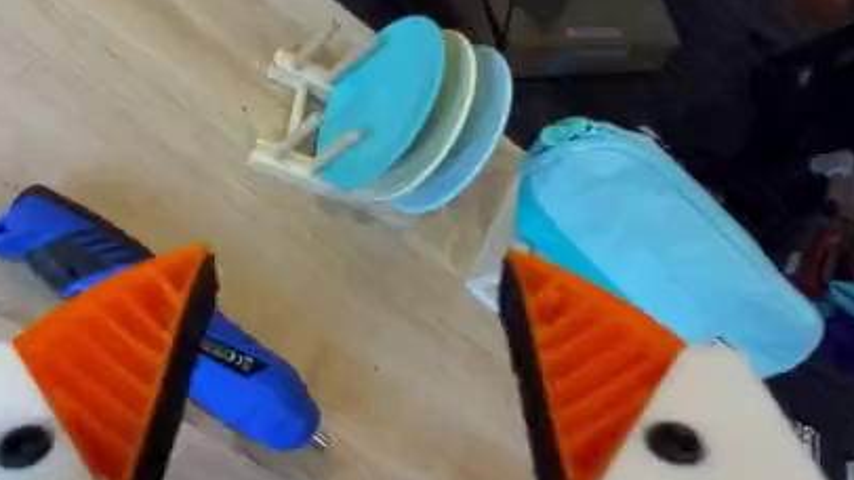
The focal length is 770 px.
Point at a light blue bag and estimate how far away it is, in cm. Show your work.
Position in the image: (661, 251)
Endpoints: (522, 159), (823, 323)
Apparent size = √((823 − 522)² + (323 − 159)²) = 343 px
Real size ≈ 21.9 cm
Distance from the camera = focal length × real size ÷ apparent size = 770 × 21.9 ÷ 343 = 49.2 cm
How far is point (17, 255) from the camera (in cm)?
39.5
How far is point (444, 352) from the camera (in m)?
0.527
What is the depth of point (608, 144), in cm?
46.3
